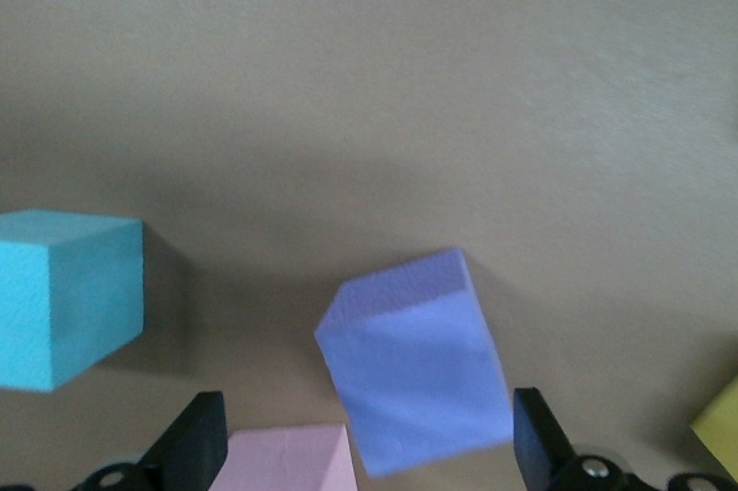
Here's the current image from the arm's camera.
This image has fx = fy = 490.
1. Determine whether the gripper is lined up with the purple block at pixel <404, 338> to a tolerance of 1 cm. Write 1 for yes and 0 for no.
0
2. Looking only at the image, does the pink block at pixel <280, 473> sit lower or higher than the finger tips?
lower
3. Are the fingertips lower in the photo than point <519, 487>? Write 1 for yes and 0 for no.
0
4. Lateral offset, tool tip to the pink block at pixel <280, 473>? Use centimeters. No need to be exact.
4 left
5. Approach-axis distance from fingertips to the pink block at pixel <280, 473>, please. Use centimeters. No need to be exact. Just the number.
4
